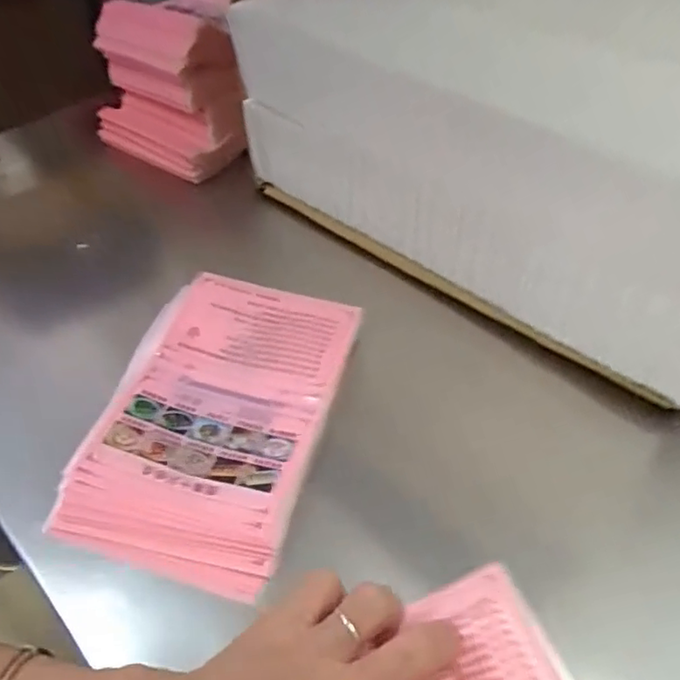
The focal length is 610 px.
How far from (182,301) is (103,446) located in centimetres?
11.5

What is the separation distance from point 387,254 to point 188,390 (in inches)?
7.08

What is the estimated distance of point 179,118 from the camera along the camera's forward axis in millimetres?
531

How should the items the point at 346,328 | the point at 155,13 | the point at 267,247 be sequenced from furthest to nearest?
1. the point at 267,247
2. the point at 155,13
3. the point at 346,328

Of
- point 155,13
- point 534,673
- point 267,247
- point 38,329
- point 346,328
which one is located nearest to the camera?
point 534,673

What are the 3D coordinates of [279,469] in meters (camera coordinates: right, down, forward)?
(-0.034, 0.072, 0.336)

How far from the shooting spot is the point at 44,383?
827 mm

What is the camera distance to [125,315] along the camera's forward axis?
82.4 cm

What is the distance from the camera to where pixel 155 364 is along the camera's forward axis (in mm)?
388

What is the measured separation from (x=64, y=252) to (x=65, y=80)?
0.205m

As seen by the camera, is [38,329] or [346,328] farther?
[38,329]

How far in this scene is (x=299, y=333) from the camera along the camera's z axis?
405mm

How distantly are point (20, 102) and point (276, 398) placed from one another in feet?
1.850

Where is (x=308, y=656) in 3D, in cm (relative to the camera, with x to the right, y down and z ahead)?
(-1.3, 13.2, 25.3)

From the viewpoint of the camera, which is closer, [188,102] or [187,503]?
[187,503]

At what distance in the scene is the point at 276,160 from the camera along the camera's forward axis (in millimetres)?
474

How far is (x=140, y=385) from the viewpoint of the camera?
37.4 cm

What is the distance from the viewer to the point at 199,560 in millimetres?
313

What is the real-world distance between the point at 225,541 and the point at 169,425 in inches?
3.27

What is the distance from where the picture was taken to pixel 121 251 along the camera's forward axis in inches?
29.64

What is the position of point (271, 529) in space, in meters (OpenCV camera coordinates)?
(-0.036, 0.098, 0.314)

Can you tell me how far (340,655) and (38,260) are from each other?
686 mm
